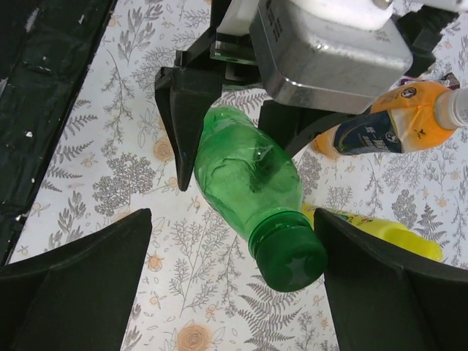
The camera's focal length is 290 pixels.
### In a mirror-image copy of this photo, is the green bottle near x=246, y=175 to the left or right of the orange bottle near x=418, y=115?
right

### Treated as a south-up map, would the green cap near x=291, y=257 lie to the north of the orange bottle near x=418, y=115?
yes

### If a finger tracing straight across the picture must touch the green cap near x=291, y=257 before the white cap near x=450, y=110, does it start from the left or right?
left

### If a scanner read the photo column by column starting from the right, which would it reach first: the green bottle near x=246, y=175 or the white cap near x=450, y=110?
the white cap

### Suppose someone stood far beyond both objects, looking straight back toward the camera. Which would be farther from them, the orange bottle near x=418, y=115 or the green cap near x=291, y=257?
the green cap

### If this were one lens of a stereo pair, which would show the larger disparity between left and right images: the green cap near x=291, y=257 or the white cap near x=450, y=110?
the green cap

